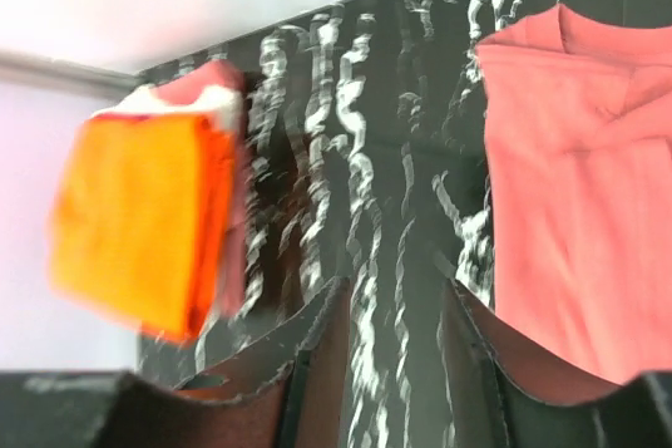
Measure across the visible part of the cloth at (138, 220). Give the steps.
True span: about 19.8 cm
Edge pixels: (122, 317), (155, 118)
Span in the image = sqrt((155 - 122)^2 + (317 - 118)^2) = 202 px
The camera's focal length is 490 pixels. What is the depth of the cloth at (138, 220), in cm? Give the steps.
Depth = focal length * true span / span in the image = 490 * 19.8 / 202 = 48.0 cm
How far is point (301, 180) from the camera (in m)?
0.46
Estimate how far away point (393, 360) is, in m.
0.39
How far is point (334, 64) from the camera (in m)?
0.43
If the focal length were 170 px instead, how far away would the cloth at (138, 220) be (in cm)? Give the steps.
Depth = focal length * true span / span in the image = 170 * 19.8 / 202 = 16.7 cm
